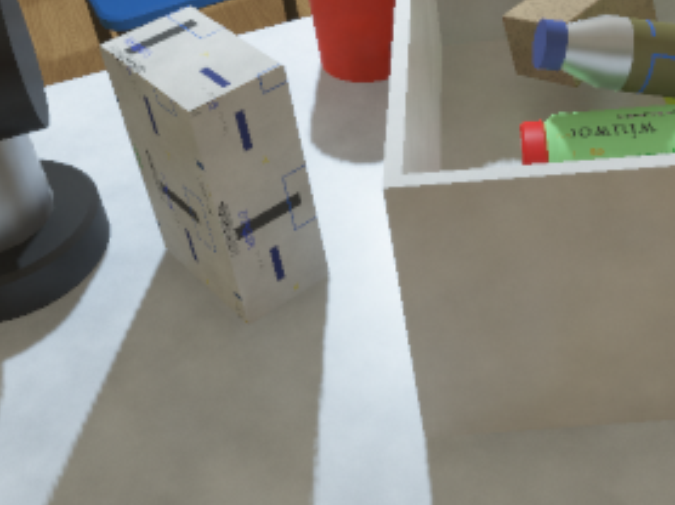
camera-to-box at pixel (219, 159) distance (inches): 24.3
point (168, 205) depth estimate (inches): 27.6
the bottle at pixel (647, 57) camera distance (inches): 25.0
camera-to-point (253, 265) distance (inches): 26.4
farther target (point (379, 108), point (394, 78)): point (379, 108)
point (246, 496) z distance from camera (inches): 23.6
